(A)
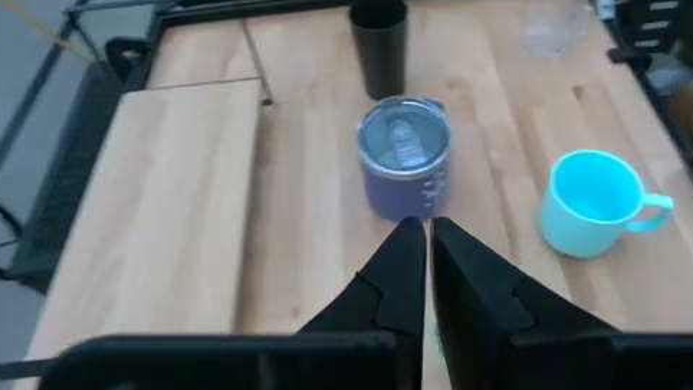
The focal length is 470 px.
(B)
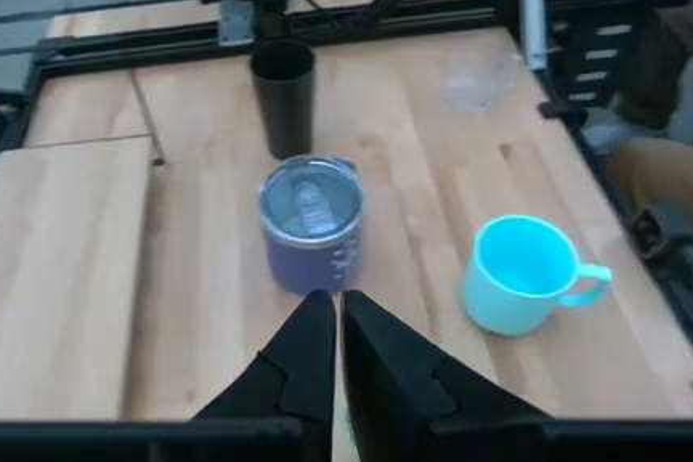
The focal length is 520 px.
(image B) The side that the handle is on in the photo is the right.
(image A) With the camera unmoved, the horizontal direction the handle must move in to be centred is left.
